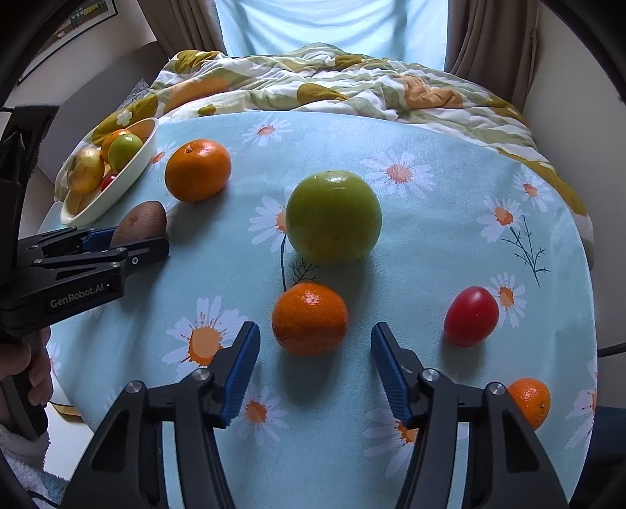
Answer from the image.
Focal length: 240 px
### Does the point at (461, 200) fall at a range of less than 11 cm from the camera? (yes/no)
No

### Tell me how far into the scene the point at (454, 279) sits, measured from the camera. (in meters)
0.135 m

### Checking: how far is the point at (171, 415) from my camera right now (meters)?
0.061 m

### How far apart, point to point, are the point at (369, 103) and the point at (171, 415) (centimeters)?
60.9 cm

